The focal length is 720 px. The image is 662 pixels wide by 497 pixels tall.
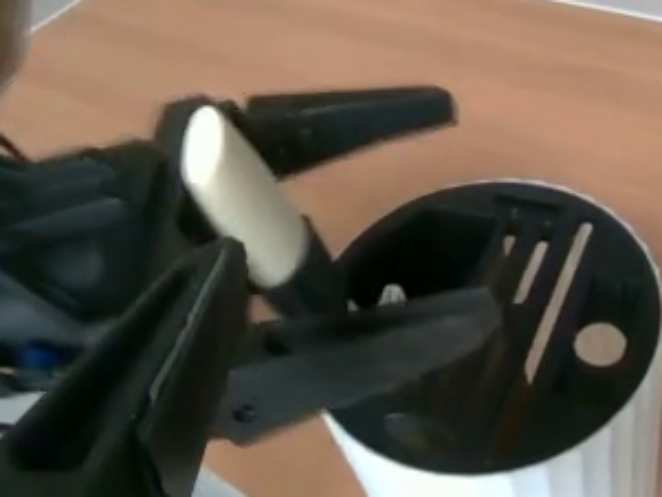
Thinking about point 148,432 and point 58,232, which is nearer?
point 148,432

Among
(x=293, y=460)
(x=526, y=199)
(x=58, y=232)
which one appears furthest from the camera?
(x=293, y=460)

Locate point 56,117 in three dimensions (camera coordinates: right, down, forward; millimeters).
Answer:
(-330, -161, 968)

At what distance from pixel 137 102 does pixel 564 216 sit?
28.25 inches

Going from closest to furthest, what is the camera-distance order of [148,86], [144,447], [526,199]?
[144,447] → [526,199] → [148,86]

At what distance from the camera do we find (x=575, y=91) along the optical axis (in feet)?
2.195

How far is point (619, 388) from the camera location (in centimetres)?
26.0

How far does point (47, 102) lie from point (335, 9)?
15.29 inches

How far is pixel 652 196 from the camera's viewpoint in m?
0.544

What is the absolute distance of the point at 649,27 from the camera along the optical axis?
703 mm

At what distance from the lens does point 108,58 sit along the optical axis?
3.401ft

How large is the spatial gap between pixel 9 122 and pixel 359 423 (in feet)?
2.737

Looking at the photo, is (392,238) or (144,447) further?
(392,238)

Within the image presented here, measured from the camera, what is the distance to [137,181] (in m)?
0.234

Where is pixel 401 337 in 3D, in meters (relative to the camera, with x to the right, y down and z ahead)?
(0.021, 0.026, 0.208)

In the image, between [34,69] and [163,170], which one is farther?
[34,69]

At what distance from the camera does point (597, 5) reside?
75.3cm

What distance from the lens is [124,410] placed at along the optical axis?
95mm

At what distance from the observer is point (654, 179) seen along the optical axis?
1.826ft

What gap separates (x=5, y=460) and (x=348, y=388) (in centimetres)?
13.6

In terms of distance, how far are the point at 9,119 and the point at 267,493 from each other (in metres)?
0.689

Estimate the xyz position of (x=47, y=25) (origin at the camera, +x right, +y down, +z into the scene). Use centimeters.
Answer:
(-37.9, -30.6, 108.2)

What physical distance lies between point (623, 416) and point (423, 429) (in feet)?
0.256
